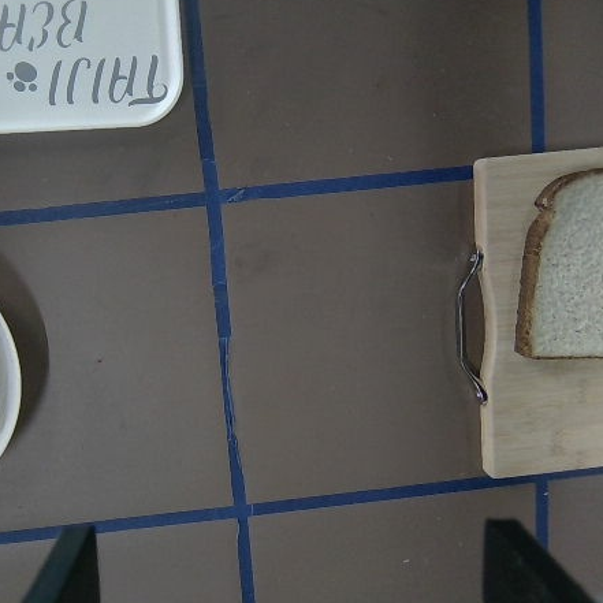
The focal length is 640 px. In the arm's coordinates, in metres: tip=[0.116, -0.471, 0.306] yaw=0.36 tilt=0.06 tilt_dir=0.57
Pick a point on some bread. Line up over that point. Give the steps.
Bread: at (599, 242)
Going straight down, the gripper lands at: (231, 345)
Gap right in the image ≈ 0.257 m
Gap up in the image ≈ 0.070 m
Image right, in the arm's axes = (cos(yaw), sin(yaw)) = (cos(0.36), sin(0.36)) = (0.936, 0.352)
Image up, in the arm's axes = (-sin(yaw), cos(yaw)) = (-0.352, 0.936)
Move = gap right × image right + gap up × image up = 0.257 × (0.936, 0.352) + 0.070 × (-0.352, 0.936) = (0.216, 0.156) m
Target = tip + move = (0.116, -0.471) + (0.216, 0.156) = (0.332, -0.315) m
Length of the move = √(0.216² + 0.156²) = 0.266 m
Lined up before the move (within 0.02 m)? 0.266 ≥ 0.02, so no
